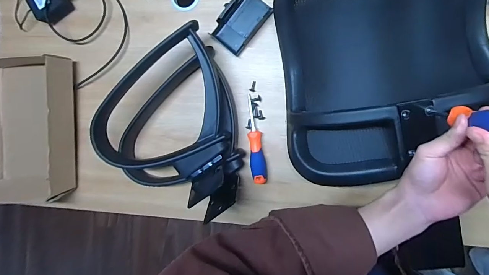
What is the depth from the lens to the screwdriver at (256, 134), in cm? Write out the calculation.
Edge pixels: (247, 95), (261, 184)
Physical size across the view ≈ 18.9 cm
Apparent size = √((261 - 247)² + (184 - 95)²) = 90 px
Focal length ≈ 280 px
Distance from the camera = focal length · physical size / apparent size = 280 · 18.9 / 90 = 58.8 cm
